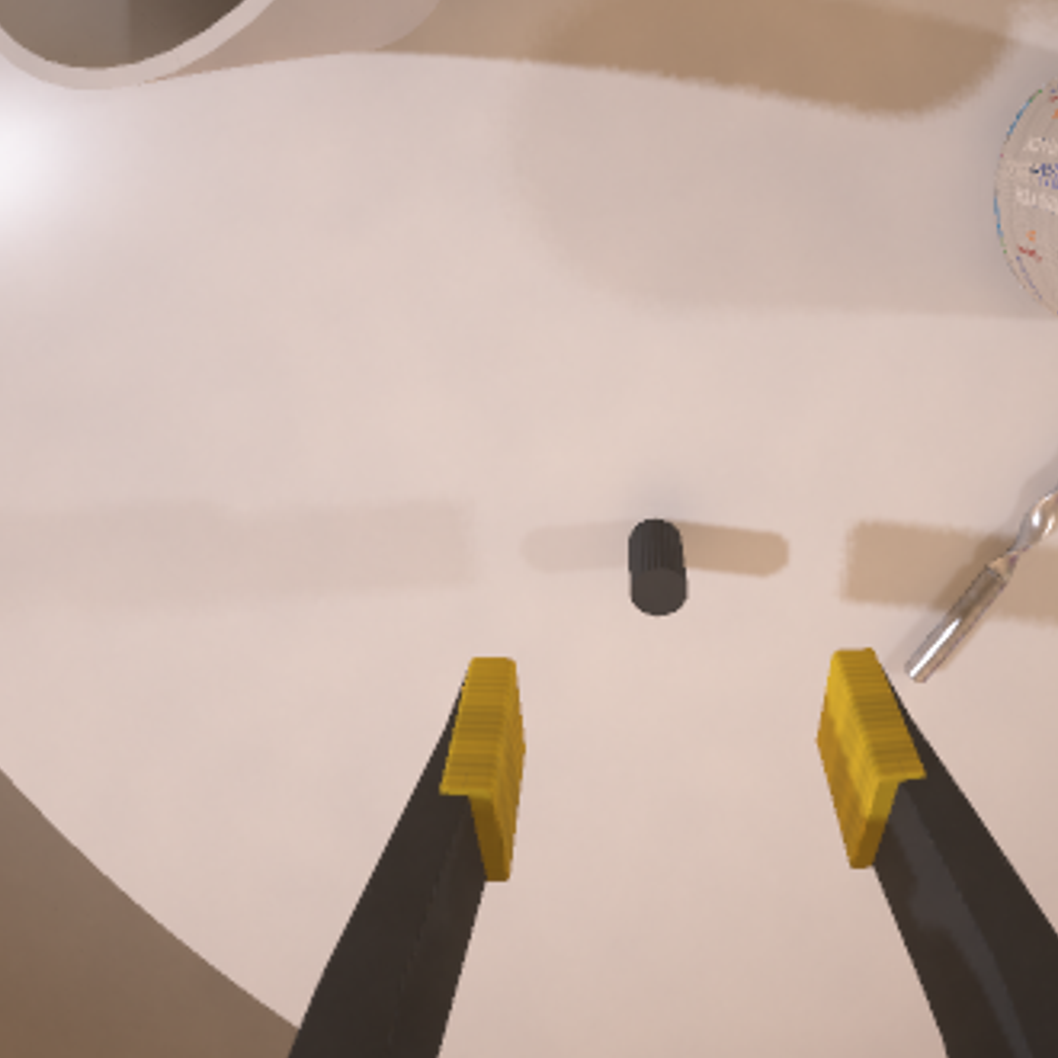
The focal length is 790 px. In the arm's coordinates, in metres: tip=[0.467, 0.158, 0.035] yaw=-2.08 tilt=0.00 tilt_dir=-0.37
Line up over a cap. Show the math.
Cap: at (655, 569)
Going straight down, the gripper lands at: (661, 569)
Gap right in the picture ≈ -0.001 m
Gap up in the picture ≈ 0.000 m
Picture right, in the arm's axes = (cos(yaw), sin(yaw)) = (cos(-2.08), sin(-2.08)) = (-0.487, -0.873)
Picture up, in the arm's axes = (-sin(yaw), cos(yaw)) = (0.873, -0.487)
Move = gap right · picture right + gap up · picture up = -0.001 · (-0.487, -0.873) + 0.000 · (0.873, -0.487) = (0.000, 0.001) m
Target = tip + move = (0.467, 0.158) + (0.000, 0.001) = (0.467, 0.159) m
Length of the move = √(0.000² + 0.001²) = 0.001 m
Lined up to begin with (within 0.02 m)? 0.001 < 0.02, so yes
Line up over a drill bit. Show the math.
Drill bit: at (1005, 565)
Going straight down, the gripper lands at: (661, 569)
Gap right in the picture ≈ 0.110 m
Gap up in the picture ≈ -0.016 m
Picture right, in the arm's axes = (cos(yaw), sin(yaw)) = (cos(-2.08), sin(-2.08)) = (-0.487, -0.873)
Picture up, in the arm's axes = (-sin(yaw), cos(yaw)) = (0.873, -0.487)
Move = gap right · picture right + gap up · picture up = 0.110 · (-0.487, -0.873) + (-0.016) · (0.873, -0.487) = (-0.068, -0.088) m
Target = tip + move = (0.467, 0.158) + (-0.068, -0.088) = (0.399, 0.070) m
Length of the move = √((-0.068)² + (-0.088)²) = 0.111 m
Lined up to begin with (within 0.02 m)? 0.111 ≥ 0.02, so no
